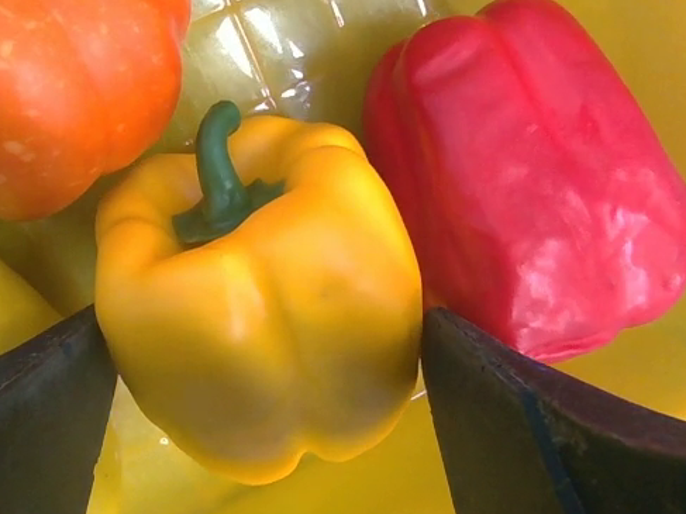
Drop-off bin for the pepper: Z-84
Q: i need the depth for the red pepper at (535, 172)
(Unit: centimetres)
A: The depth is 13.3 cm.
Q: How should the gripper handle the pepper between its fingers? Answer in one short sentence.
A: Hold it gently by its sides so it isn't squashed or dented.
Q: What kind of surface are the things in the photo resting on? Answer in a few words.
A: Shiny yellow plastic
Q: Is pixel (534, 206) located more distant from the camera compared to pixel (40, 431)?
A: yes
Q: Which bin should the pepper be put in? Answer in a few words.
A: Bin Z-84
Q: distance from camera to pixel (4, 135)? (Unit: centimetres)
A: Looks like 9.7 cm.
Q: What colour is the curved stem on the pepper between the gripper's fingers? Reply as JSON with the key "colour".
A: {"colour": "green"}
